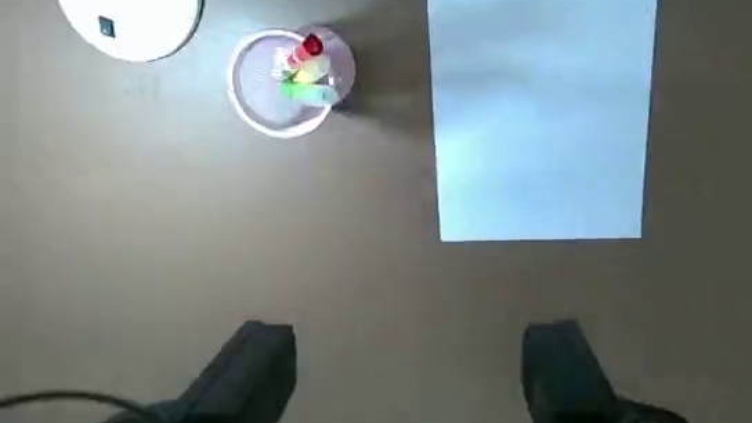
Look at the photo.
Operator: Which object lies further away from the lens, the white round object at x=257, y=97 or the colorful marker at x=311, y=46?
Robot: The white round object
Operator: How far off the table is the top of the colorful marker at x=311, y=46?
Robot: 12.9 cm
